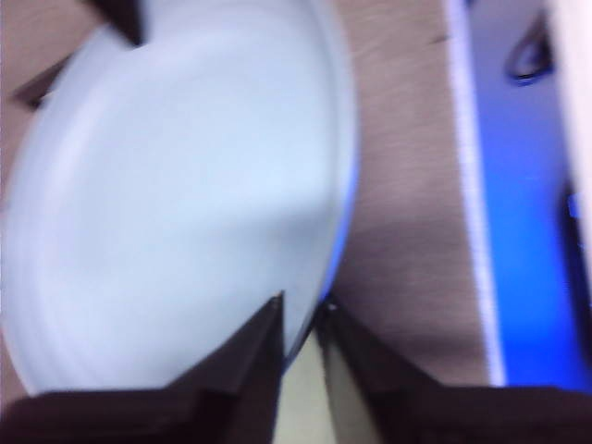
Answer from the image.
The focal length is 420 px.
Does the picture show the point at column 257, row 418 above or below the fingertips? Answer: below
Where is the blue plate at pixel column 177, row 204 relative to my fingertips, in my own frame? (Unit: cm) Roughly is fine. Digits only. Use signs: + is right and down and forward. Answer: -6, -1, 8
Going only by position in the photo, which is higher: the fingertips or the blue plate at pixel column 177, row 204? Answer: the blue plate at pixel column 177, row 204
